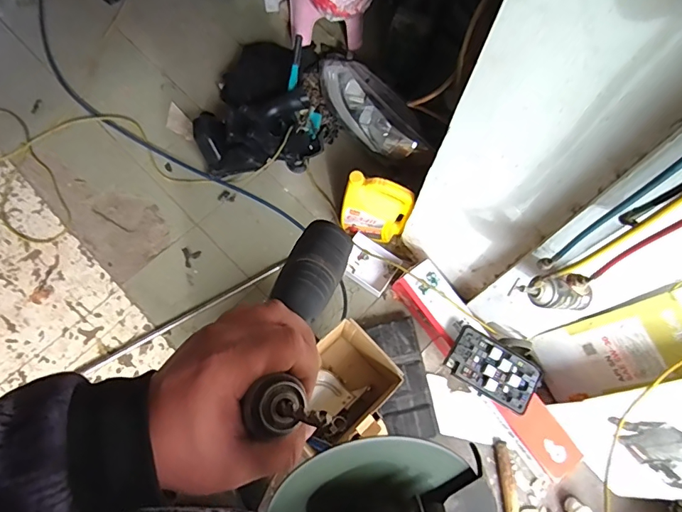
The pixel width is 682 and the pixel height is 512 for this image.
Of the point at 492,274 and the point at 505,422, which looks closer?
the point at 492,274

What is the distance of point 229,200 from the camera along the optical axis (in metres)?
1.555

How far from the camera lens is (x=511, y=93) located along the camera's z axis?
769 mm

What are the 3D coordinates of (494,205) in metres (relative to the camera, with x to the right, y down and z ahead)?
(0.340, -0.111, 1.017)

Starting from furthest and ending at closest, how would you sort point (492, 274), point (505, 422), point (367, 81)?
point (367, 81), point (505, 422), point (492, 274)

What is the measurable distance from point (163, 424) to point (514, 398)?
3.753 feet

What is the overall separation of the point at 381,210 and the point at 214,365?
45.02 inches

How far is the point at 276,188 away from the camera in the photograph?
159.9 cm

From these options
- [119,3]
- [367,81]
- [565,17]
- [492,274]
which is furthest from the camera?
[119,3]

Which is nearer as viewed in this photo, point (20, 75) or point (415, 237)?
point (415, 237)

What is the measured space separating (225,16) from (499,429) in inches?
70.33

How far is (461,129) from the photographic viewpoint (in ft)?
3.024

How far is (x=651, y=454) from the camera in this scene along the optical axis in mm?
1143

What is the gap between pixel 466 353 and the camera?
4.109 feet

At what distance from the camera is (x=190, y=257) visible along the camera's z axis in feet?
4.853

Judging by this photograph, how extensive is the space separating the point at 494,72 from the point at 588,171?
22.8 cm

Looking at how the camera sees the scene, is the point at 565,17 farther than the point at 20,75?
No

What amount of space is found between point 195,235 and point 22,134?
735 mm

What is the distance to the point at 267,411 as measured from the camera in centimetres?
26.3

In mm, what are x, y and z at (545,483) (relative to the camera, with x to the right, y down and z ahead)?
(588, 655, 1317)

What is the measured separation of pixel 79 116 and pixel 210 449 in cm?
173.7

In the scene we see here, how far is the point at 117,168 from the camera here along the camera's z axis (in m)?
1.582

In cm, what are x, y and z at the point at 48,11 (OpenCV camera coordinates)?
(-116.0, -96.9, 181.6)
